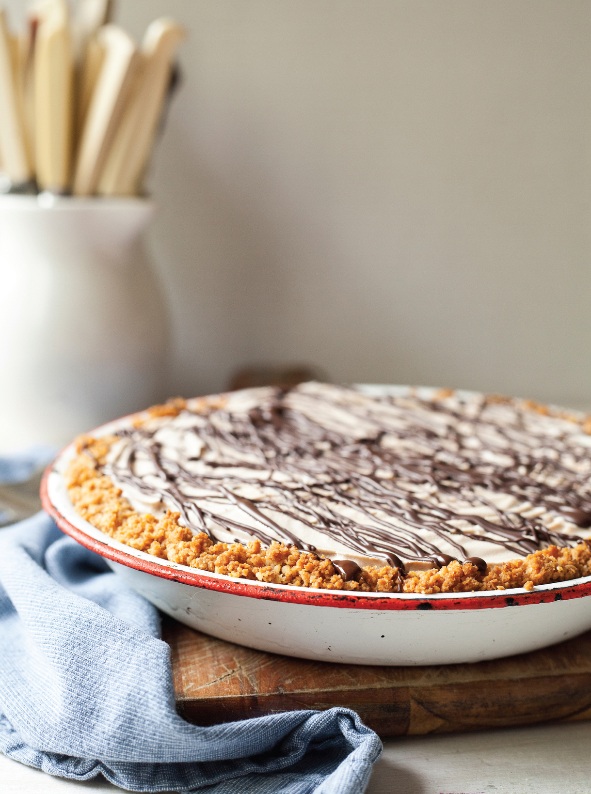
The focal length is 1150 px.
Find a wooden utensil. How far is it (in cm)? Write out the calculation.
Location: (142, 111)
Endpoints: (115, 194), (171, 19)
Apparent size = sqrt((171 - 115)**2 + (194 - 19)**2) = 184 px
Real size ~ 9.5 cm
Distance from the camera = focal length * real size / apparent size = 1150 * 9.5 / 184 = 59.4 cm
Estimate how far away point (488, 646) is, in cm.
42.2
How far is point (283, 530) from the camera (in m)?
0.434
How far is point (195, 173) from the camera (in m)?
0.699
